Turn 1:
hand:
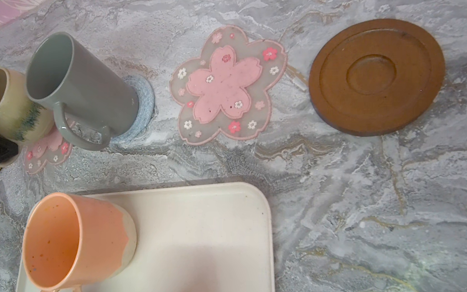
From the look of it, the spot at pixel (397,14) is 297 mm from the camera.
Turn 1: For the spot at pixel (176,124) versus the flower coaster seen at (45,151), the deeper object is the flower coaster seen at (45,151).
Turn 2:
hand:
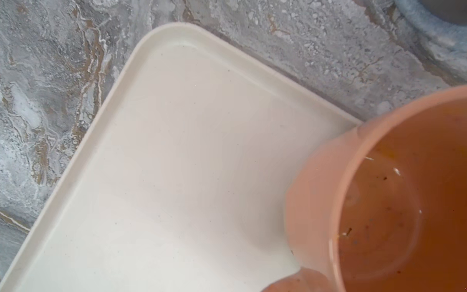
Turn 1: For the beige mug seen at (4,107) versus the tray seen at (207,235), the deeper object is the beige mug.
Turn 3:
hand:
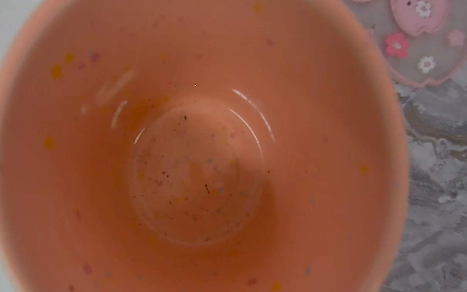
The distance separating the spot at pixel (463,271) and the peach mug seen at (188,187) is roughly 186 mm.
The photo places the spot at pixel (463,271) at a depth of 181 mm.
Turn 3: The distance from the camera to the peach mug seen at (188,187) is 127 mm.
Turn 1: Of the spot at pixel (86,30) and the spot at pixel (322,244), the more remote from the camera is the spot at pixel (86,30).
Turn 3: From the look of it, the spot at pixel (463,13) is 190 mm from the camera.
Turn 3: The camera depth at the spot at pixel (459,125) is 187 mm.
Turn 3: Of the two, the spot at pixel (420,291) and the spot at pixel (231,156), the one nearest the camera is the spot at pixel (231,156).
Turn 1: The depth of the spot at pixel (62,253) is 272 mm.
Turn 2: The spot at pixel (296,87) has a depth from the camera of 176 mm.
